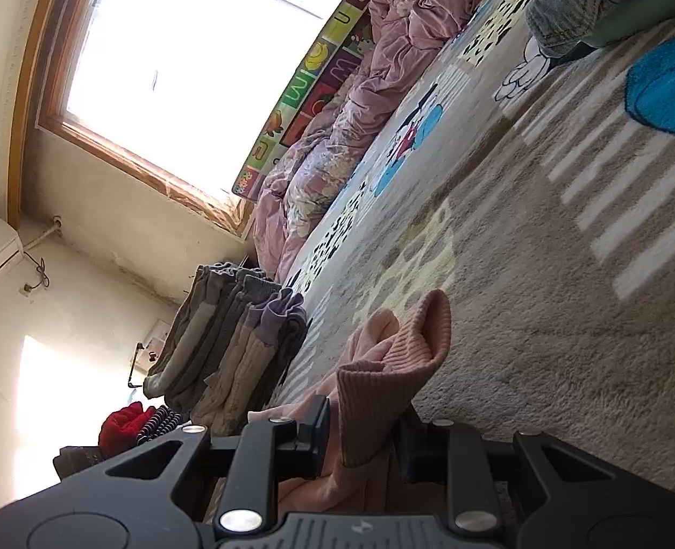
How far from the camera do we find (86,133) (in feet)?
6.27

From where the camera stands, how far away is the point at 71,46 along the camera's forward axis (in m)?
1.61

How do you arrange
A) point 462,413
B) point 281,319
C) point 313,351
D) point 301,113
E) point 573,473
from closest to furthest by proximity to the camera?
1. point 573,473
2. point 462,413
3. point 313,351
4. point 281,319
5. point 301,113

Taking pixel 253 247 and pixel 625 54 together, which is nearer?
pixel 625 54

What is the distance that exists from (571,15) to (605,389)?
8.28 inches

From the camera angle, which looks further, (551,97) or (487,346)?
(551,97)

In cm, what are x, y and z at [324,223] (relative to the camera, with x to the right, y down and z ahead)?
(-4.3, -16.4, 127.4)

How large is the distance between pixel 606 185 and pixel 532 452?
0.404 ft

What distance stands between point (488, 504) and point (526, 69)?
36.7cm

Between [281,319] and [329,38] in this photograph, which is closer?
[281,319]

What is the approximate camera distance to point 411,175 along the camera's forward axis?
18.08 inches

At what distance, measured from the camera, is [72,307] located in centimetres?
206.3

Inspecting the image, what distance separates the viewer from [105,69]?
5.537 ft

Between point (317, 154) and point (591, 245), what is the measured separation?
1426 mm

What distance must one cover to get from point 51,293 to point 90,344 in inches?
18.06

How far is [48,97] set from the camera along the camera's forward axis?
1.78m

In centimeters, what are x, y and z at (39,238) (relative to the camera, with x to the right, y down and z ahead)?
(-200.8, -29.1, 215.2)

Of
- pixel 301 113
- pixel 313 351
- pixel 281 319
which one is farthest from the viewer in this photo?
pixel 301 113

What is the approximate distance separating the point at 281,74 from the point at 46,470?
212.3 cm

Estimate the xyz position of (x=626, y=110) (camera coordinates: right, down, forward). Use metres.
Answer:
(0.135, -0.082, 0.142)

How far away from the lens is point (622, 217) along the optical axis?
4.76 inches

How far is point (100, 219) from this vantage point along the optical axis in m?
2.21

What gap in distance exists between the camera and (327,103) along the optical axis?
1.63m
